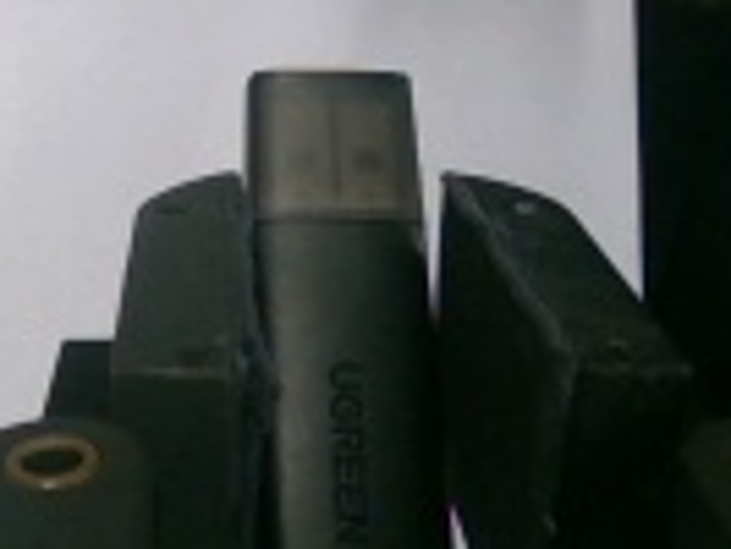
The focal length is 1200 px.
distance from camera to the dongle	3.8 in.
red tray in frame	No.
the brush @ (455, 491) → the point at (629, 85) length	Not in view.
